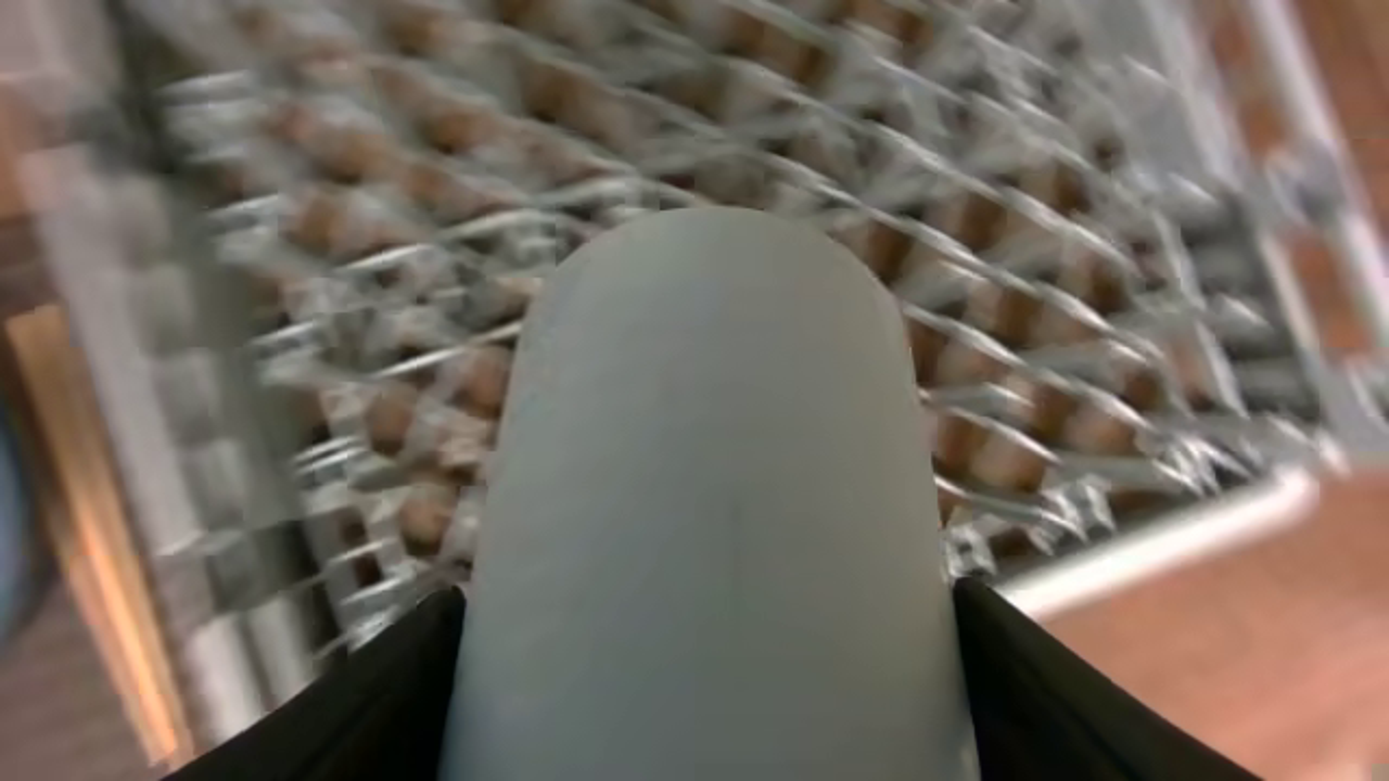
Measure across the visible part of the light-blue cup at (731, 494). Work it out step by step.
True span ≈ 5.7 cm
Opposite edges: (489, 494), (934, 494)
Span in the image = 934 - 489 = 445 px
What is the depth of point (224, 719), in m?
0.254
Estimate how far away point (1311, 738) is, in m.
0.376
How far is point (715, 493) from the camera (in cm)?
7.5
